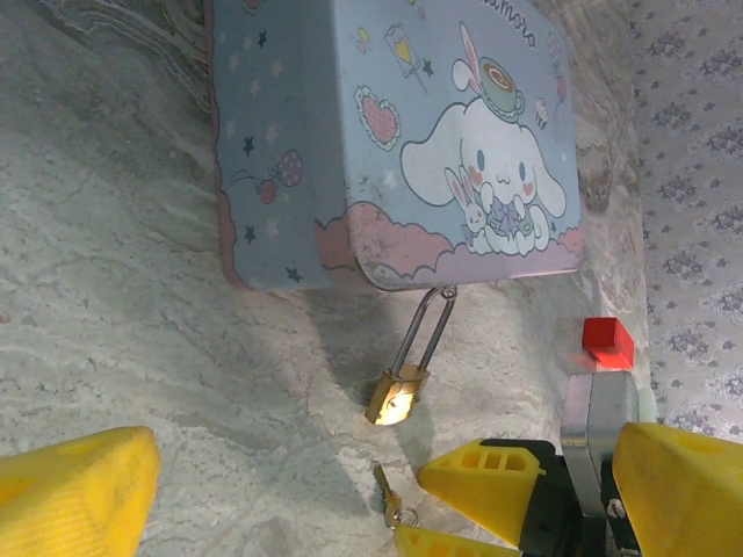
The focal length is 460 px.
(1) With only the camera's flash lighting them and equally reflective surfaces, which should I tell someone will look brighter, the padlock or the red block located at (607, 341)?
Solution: the padlock
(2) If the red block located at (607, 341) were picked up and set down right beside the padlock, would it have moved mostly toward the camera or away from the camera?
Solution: toward the camera
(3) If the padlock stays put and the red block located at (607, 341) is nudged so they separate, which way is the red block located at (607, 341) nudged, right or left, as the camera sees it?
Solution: right
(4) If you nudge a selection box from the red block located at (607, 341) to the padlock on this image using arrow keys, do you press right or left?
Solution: left
